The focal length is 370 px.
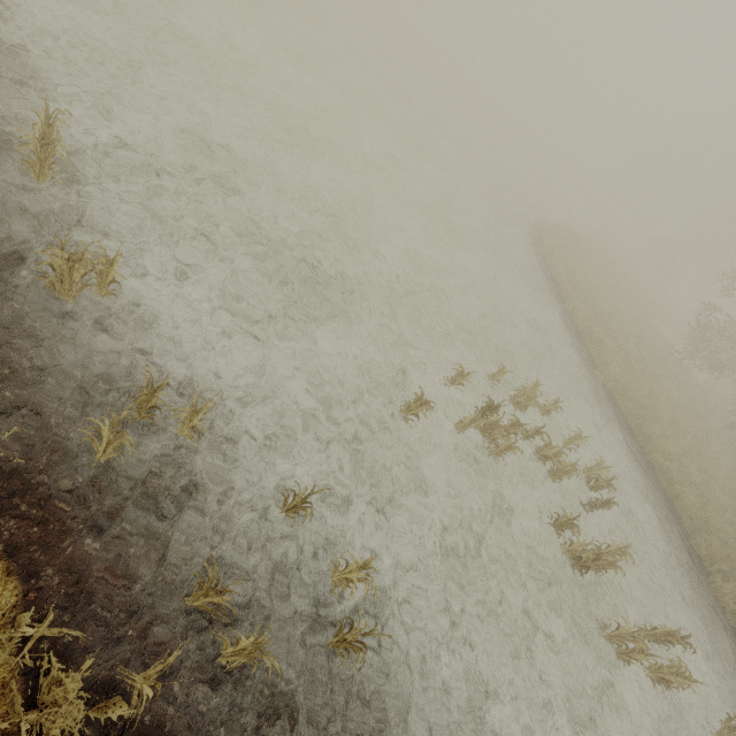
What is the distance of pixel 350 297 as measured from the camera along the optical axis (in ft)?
23.3

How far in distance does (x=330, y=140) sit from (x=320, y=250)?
17.5ft

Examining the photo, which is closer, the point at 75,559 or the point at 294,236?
the point at 75,559

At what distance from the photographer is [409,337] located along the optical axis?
7656 mm

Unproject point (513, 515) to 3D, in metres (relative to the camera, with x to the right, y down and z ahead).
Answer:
(2.61, 2.65, 6.59)

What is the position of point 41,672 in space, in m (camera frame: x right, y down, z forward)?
(-2.14, 2.00, 2.41)

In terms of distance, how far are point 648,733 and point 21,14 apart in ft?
47.8

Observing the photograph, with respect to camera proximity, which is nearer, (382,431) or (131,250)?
(131,250)

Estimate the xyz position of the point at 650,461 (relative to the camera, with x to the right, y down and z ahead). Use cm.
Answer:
(882, 293, 1149)

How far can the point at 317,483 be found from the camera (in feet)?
14.8

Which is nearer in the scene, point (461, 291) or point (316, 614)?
point (316, 614)

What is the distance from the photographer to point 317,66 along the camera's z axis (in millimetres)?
13492

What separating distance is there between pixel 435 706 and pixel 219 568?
2807mm

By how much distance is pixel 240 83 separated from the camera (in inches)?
358

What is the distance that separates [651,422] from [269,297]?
12.8m

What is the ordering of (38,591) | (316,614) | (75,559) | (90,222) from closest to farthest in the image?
1. (38,591)
2. (75,559)
3. (316,614)
4. (90,222)

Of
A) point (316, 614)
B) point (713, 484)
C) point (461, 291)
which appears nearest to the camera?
point (316, 614)

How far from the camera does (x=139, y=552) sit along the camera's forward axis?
121 inches

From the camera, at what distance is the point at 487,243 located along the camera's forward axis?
1389cm

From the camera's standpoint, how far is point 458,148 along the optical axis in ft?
65.1

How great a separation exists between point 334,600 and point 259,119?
9.90 metres

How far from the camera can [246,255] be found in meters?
5.91
